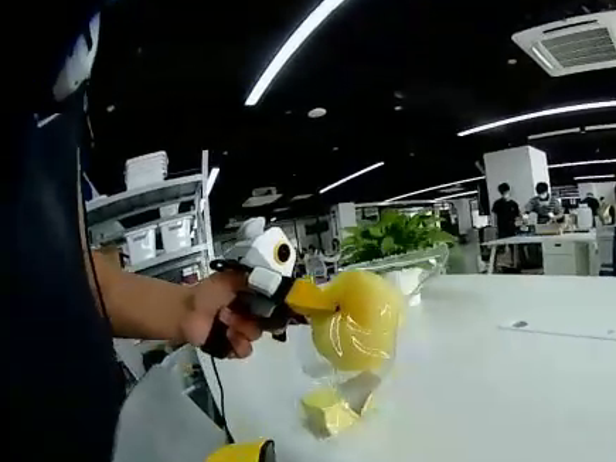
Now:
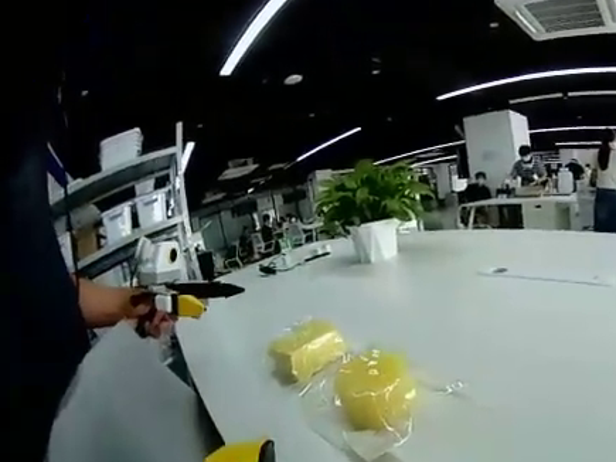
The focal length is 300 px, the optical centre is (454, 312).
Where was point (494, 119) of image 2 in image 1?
[514, 155]
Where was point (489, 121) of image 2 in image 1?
[509, 157]
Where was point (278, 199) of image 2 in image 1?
[300, 229]
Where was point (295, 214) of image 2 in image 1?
[317, 246]
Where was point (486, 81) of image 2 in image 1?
[505, 117]
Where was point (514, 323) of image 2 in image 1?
[533, 385]
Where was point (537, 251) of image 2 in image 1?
[556, 302]
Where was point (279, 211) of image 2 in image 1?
[301, 242]
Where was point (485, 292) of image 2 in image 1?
[506, 349]
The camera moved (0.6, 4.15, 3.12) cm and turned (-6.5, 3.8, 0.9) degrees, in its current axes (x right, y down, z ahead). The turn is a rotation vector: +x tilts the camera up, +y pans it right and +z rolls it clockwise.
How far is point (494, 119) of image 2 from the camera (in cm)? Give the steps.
Match in image 1: (514, 155)
Lens distortion: too large to triangulate
Depth by eye ≈ 463.5 cm
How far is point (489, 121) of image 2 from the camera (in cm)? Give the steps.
Match in image 1: (509, 157)
Lens distortion: too large to triangulate
Depth by eye ≈ 469.3 cm
